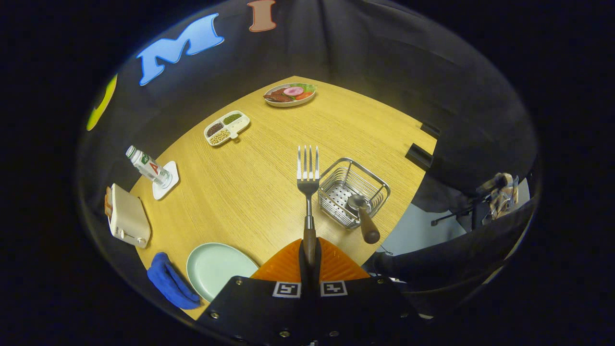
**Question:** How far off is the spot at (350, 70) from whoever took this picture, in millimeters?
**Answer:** 675 millimeters

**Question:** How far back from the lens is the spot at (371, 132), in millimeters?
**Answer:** 419 millimeters

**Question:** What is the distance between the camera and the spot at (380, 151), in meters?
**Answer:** 0.376 meters

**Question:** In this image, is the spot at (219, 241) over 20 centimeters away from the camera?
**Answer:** yes

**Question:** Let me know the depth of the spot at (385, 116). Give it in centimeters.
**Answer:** 46.8 centimeters

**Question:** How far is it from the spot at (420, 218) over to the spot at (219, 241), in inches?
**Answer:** 56.3 inches

